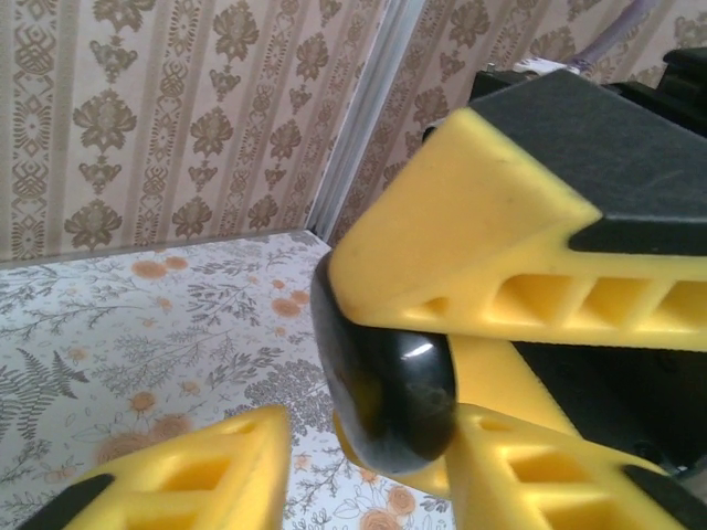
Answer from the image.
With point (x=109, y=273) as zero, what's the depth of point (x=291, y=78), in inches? 5.2 in.
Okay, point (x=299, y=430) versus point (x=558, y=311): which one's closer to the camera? Point (x=558, y=311).
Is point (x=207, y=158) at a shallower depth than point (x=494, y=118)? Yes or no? No.
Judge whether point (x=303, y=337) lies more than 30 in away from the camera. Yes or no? No.
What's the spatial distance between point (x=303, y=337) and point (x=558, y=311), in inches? 20.0 in.
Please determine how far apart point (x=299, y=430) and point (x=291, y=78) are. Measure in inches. 19.7 in.
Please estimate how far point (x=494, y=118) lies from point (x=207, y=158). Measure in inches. 24.1 in.
